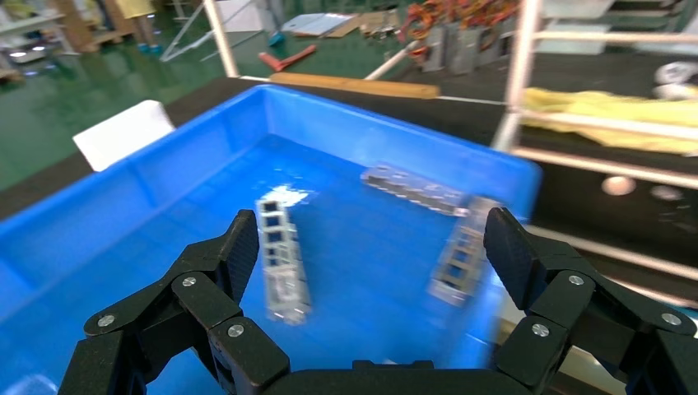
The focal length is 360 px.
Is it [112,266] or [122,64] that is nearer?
[112,266]

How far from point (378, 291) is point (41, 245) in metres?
0.30

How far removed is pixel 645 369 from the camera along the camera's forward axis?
8.9 cm

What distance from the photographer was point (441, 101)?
0.63 metres

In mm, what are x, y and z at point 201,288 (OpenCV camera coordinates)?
(-42, 25, 102)

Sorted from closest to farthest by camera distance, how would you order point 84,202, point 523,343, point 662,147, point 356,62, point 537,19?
point 523,343
point 84,202
point 537,19
point 662,147
point 356,62

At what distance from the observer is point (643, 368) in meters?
0.09

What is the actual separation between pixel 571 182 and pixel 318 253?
1254mm

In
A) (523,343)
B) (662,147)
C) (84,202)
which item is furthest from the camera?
(662,147)

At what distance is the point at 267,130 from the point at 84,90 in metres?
3.96

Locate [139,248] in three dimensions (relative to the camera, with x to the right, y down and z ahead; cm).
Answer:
(-21.1, 4.7, 35.8)

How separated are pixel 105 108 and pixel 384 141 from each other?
12.047ft

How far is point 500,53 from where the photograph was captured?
134.3cm

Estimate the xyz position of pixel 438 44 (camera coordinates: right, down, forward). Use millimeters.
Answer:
(320, -572, 1291)

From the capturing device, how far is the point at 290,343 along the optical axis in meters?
0.29

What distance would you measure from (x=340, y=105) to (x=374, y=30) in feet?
14.85

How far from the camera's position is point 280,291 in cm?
30.4

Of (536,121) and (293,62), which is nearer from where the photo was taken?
(536,121)

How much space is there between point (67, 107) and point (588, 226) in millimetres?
4021

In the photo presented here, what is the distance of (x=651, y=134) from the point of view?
806mm

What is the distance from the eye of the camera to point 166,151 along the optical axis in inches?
15.17

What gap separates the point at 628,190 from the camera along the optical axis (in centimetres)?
122.7

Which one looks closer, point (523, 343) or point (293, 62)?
point (523, 343)
